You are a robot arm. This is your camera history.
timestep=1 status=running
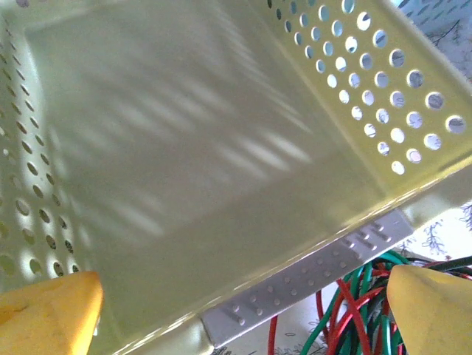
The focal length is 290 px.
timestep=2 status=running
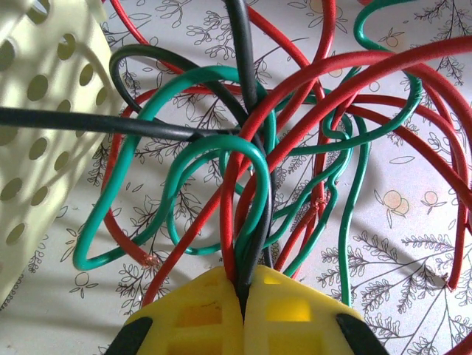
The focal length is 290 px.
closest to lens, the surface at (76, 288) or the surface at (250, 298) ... surface at (250, 298)
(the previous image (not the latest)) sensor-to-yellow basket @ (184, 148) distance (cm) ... 20.2
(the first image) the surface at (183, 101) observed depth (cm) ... 21.7
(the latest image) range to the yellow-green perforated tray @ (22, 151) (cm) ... 8.4
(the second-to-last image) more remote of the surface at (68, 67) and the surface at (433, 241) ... surface at (68, 67)
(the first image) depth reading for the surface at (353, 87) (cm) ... 18.9
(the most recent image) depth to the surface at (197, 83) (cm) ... 7.0
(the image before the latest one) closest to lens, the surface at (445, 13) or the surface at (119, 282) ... surface at (119, 282)
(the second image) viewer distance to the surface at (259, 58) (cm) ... 15.1
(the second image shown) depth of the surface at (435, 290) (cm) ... 13.2
